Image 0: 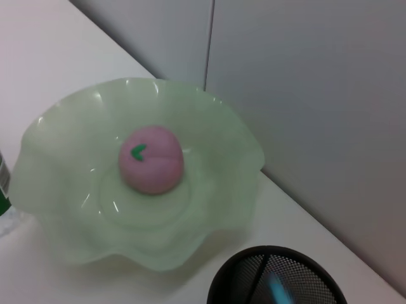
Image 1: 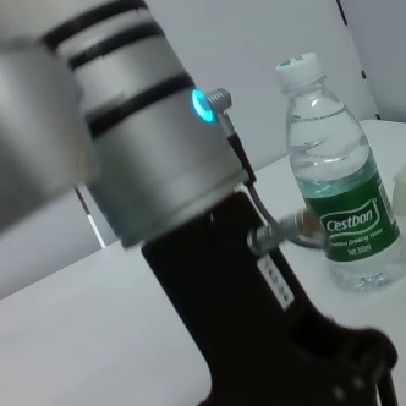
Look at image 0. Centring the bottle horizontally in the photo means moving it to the right.
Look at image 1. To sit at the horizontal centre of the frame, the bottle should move left.
